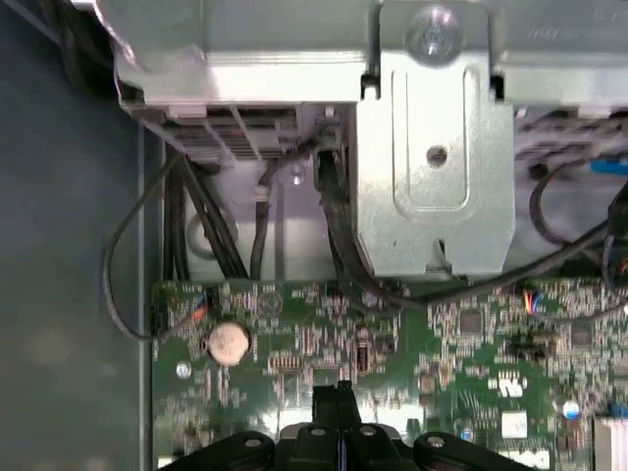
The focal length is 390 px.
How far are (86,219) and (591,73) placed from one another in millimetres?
179

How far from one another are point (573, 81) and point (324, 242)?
0.424ft

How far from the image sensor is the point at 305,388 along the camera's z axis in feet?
0.646

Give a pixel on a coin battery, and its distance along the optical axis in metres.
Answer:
(229, 342), 0.191 metres

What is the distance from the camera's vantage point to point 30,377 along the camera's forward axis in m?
0.115

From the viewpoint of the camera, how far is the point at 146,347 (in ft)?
0.635

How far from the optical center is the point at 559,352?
19.9 centimetres

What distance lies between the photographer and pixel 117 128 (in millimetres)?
168

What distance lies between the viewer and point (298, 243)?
21.2cm

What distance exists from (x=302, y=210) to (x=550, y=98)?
125 millimetres

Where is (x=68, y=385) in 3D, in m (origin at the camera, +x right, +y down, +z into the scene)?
(-0.084, 0.050, 0.132)

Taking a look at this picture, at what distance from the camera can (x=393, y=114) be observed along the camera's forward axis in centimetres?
11.8

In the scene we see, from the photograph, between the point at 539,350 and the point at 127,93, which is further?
the point at 539,350

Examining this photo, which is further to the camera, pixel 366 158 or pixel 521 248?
pixel 521 248

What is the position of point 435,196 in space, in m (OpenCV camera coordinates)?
(0.037, -0.013, 0.117)

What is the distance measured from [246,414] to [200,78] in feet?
0.521

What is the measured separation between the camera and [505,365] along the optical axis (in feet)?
0.651

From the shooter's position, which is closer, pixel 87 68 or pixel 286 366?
pixel 87 68
